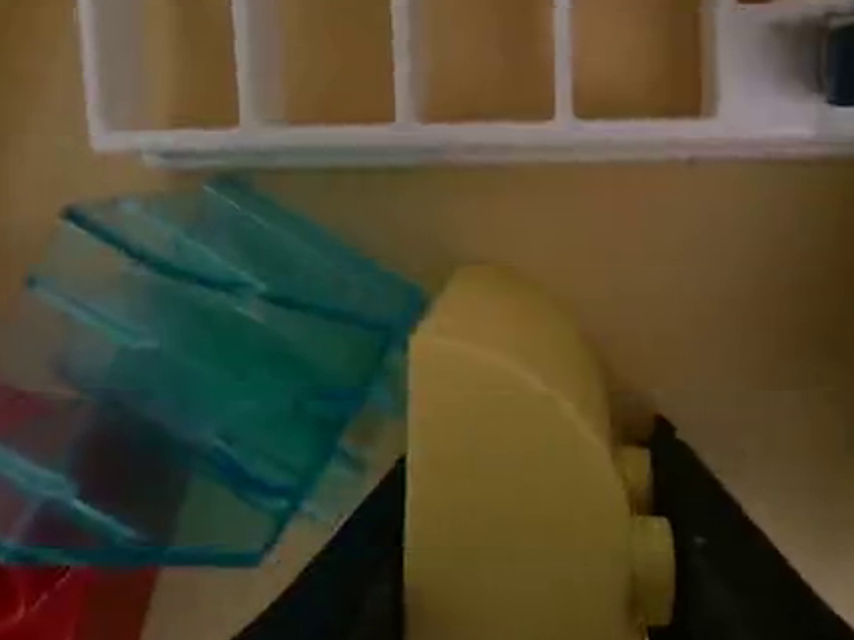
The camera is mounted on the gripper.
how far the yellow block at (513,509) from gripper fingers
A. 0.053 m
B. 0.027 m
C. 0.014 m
B.
